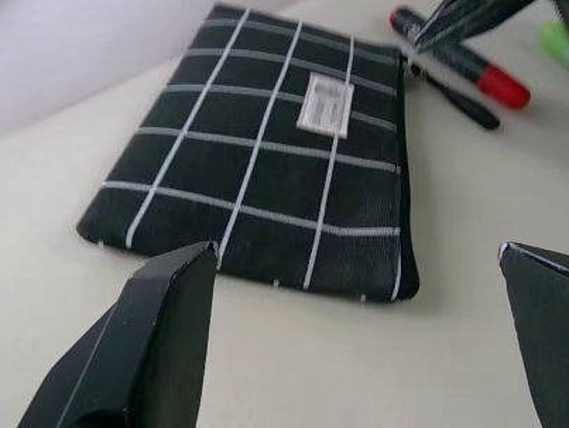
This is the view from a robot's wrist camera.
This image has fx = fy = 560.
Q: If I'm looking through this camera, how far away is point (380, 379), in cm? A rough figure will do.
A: 20cm
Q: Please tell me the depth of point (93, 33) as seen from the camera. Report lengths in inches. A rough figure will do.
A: 14in
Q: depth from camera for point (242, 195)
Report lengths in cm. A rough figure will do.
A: 24cm
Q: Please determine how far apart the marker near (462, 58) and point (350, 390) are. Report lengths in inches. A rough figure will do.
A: 10in
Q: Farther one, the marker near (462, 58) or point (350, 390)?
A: the marker near (462, 58)
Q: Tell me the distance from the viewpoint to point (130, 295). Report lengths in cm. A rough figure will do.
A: 8cm
